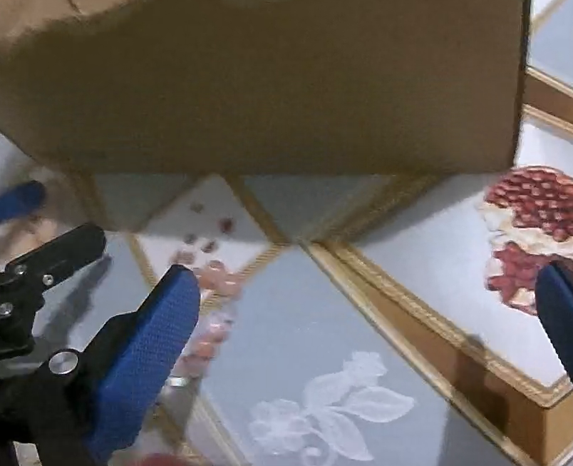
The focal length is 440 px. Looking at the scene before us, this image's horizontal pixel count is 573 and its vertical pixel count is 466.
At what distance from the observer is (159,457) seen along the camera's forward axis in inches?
6.82

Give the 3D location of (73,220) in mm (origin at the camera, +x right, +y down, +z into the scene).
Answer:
(-135, -2, 257)

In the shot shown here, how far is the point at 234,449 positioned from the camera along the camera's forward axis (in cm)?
16.4

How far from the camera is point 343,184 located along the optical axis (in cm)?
19.5

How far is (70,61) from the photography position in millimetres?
153

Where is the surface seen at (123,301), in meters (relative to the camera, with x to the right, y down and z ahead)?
(-0.084, 0.037, 0.216)

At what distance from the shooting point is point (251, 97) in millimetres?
153

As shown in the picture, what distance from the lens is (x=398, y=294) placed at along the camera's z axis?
0.537ft

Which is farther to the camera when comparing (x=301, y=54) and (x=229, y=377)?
(x=229, y=377)

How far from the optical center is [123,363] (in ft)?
0.272

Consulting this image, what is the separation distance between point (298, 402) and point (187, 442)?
2.15 inches

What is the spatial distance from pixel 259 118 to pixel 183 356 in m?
0.108

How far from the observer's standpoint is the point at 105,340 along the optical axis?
0.087m

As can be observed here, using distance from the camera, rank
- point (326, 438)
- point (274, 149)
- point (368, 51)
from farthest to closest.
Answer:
point (274, 149) → point (326, 438) → point (368, 51)

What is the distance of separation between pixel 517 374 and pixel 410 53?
4.43 inches

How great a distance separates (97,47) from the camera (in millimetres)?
141

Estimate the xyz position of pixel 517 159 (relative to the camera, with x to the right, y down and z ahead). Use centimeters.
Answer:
(9.4, -2.8, 16.1)

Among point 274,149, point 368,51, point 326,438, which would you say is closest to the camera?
point 368,51

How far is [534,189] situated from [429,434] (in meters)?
0.102

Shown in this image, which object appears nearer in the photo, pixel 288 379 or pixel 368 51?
pixel 368 51

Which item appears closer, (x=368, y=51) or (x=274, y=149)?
(x=368, y=51)

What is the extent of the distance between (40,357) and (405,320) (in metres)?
0.204

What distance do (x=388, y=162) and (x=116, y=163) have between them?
0.157 m
